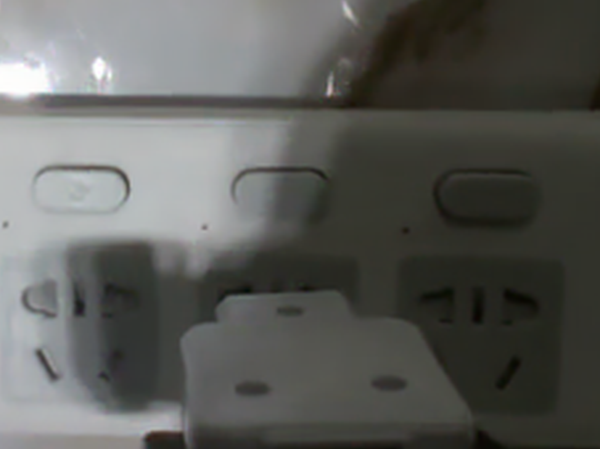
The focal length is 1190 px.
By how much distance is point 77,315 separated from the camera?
0.250m

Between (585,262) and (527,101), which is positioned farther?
(527,101)

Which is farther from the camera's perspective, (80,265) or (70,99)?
(70,99)

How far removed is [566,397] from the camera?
0.877 ft

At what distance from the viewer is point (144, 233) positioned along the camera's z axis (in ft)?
0.814

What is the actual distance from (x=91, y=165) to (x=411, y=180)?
0.066m

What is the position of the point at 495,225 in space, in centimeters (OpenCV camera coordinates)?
(4.0, 0.0, 25.8)

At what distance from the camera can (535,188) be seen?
25.8 centimetres

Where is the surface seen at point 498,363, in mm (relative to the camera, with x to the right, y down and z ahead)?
(41, 29, 264)

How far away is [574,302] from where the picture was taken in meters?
0.264

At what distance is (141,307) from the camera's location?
0.824ft

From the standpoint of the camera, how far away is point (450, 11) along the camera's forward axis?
0.281 m

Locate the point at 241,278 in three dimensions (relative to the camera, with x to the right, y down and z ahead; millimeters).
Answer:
(-12, 11, 253)

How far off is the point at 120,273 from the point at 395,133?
0.210ft

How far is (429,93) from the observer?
28.4 centimetres

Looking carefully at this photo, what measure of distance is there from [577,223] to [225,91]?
8.1 cm

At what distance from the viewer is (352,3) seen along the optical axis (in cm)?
27.8

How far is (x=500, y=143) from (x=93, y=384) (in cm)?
9.9

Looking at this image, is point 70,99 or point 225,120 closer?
point 225,120

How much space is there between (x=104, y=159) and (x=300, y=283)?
0.049 m
